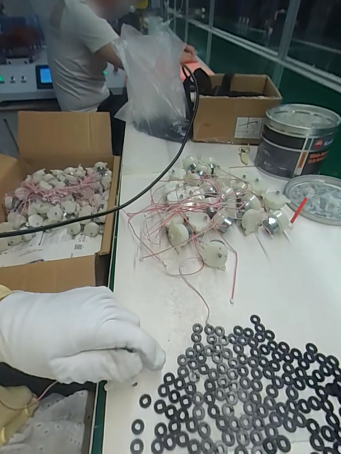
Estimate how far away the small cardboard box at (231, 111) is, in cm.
64.4
